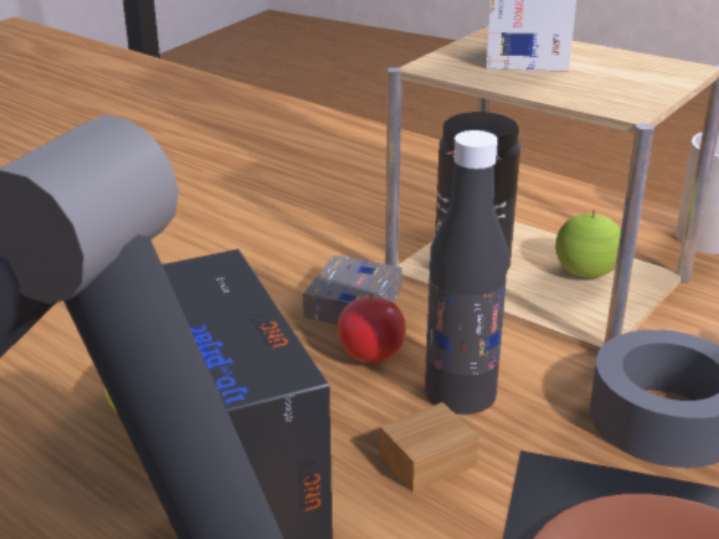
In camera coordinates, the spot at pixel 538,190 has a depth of 117 centimeters.
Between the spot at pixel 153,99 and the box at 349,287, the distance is 66 centimeters.
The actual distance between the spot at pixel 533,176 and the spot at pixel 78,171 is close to 93 centimeters.
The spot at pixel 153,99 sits 145 centimeters from the camera.
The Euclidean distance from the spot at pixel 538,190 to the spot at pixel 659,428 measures 48 centimeters.
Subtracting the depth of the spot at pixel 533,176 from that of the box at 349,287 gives -27 centimeters.
